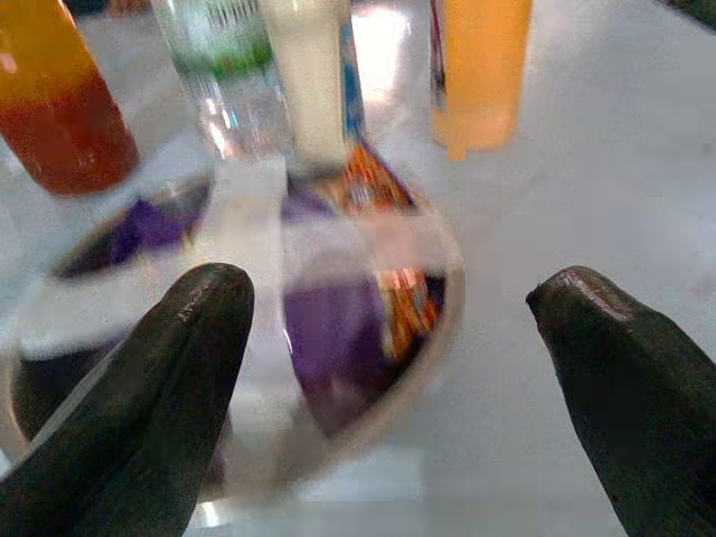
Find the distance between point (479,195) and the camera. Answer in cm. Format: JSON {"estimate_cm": 24.0}
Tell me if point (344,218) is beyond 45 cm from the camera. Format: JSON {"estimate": false}
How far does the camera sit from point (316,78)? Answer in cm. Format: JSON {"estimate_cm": 20.3}
